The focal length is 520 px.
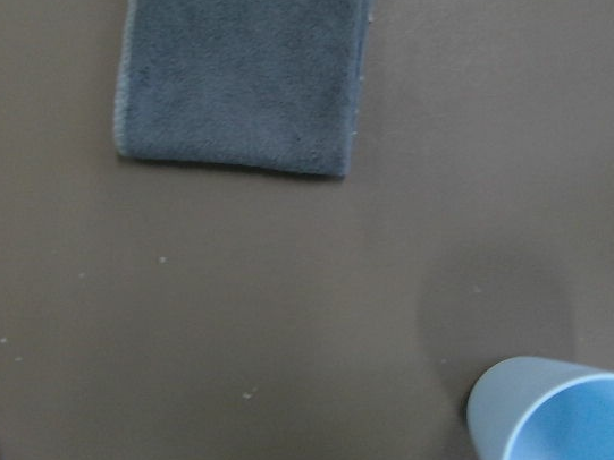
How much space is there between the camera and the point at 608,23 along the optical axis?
10.93 inches

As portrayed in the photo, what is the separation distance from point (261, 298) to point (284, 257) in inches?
0.97

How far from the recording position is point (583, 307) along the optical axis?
273 millimetres

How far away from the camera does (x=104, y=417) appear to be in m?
0.278

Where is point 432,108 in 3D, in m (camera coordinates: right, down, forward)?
(0.067, -0.065, 0.279)

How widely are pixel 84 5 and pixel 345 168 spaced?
17.1cm

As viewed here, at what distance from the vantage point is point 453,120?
0.278 m

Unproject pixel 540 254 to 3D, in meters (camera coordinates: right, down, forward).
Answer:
(0.121, 0.013, 0.274)

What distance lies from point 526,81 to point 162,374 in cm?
24.7

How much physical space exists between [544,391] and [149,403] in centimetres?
19.3

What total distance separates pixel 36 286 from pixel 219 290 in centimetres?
10.0

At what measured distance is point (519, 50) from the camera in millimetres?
279

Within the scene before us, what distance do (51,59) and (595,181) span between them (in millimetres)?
299

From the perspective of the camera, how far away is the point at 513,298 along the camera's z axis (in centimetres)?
27.4

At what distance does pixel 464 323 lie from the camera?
0.274 meters

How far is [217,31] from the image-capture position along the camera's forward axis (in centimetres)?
27.5

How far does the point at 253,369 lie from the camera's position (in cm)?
27.6

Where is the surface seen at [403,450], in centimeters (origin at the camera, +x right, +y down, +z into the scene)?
(5.0, 11.4, 27.2)
